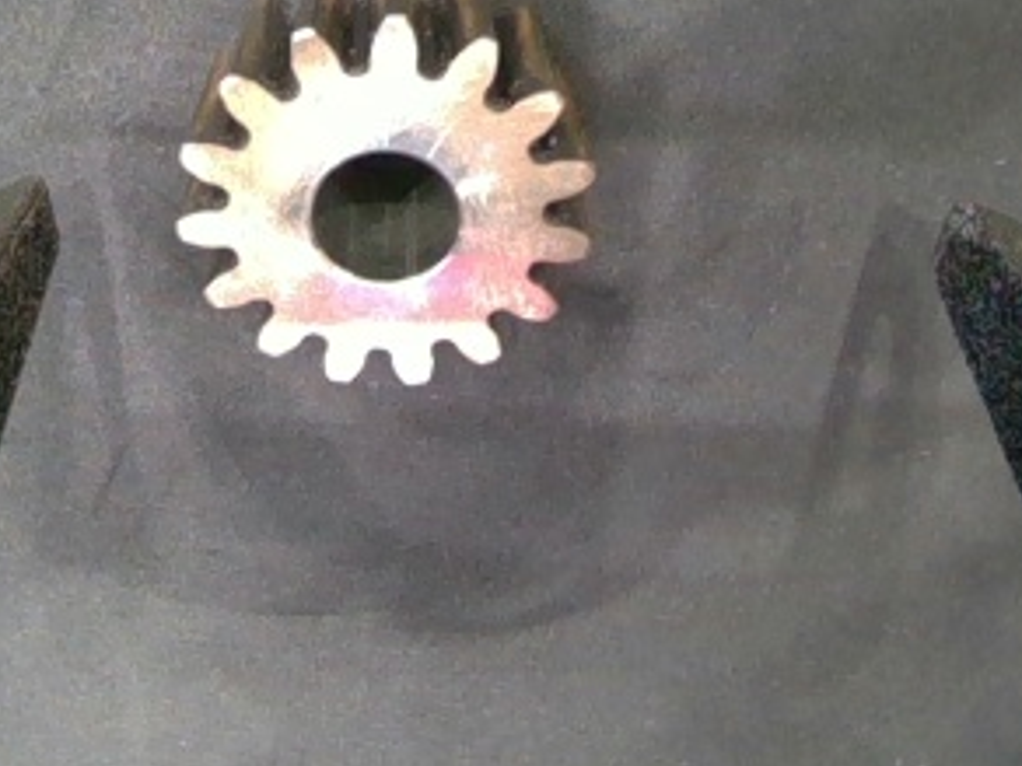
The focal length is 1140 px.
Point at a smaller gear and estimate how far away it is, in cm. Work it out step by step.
Position in the image: (390, 120)
Opposite edges: (190, 243), (564, 103)
Size in the image = √((564 - 190)² + (243 - 103)²) = 399 px
Physical size ≈ 3.9 cm
Distance = focal length · physical size / size in the image = 1140 · 3.9 / 399 = 11.1 cm
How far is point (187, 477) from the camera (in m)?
0.164
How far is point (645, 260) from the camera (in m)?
0.146
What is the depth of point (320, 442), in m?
0.161
